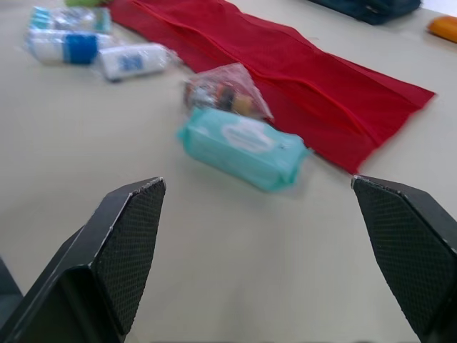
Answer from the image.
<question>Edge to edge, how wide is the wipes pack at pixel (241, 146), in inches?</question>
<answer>~1.9 inches</answer>
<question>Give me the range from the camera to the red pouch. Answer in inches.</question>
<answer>~10.2 inches</answer>
